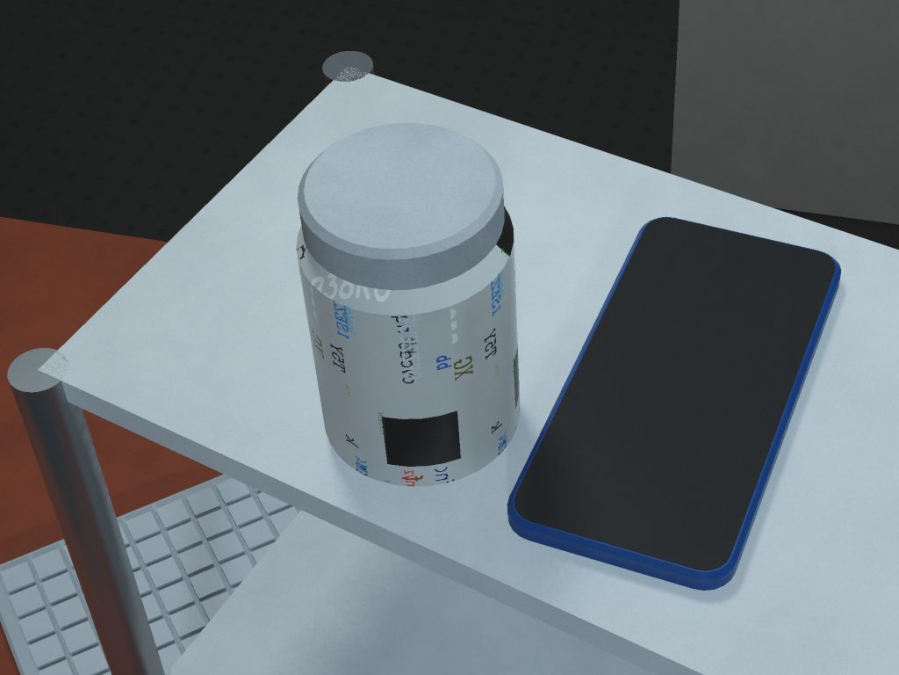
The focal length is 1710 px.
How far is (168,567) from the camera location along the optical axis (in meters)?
0.98

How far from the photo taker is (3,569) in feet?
3.24

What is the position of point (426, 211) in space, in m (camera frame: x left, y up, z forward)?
(0.006, 0.033, 0.452)

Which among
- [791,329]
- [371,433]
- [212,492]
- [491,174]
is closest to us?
[491,174]

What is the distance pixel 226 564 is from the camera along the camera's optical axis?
38.44 inches

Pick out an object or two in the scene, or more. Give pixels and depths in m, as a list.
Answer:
- jar (411, 302): 0.454 m

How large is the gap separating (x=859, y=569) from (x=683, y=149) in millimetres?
1918

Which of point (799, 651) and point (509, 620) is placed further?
point (509, 620)

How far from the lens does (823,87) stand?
2.23 m

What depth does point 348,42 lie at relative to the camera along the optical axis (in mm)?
2726

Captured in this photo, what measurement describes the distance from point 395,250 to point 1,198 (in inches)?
85.31

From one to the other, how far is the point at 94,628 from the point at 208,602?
2.55 inches

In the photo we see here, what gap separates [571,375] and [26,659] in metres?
0.52

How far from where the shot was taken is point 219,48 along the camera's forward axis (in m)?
2.73

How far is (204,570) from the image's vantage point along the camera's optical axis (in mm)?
978

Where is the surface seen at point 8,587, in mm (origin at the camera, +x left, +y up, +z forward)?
(251, -142, 973)

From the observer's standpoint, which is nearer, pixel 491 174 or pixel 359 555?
pixel 491 174

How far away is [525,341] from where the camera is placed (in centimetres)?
55.3
